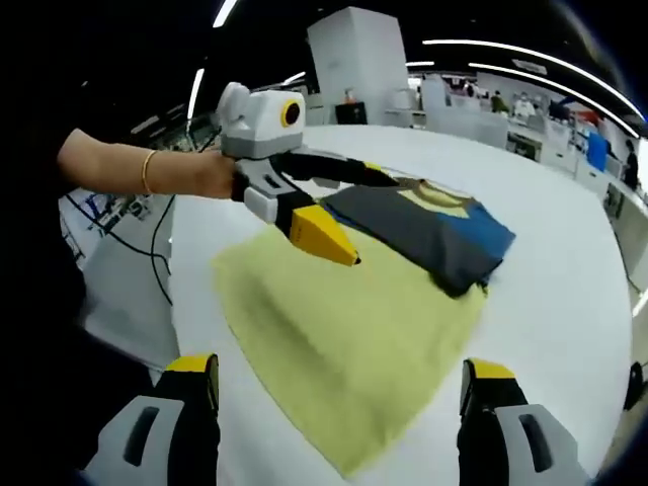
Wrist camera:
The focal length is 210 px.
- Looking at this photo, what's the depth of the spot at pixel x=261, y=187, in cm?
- Somewhere near 14.0 cm.
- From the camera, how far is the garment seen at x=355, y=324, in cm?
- The camera is 21.2 cm from the garment seen at x=355, y=324.
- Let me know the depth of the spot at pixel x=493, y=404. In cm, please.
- 5.1 cm or so.
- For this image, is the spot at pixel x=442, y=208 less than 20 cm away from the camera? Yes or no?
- no
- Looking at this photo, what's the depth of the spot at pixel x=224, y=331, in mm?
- That's 228 mm.
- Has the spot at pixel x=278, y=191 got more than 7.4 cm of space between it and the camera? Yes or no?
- yes
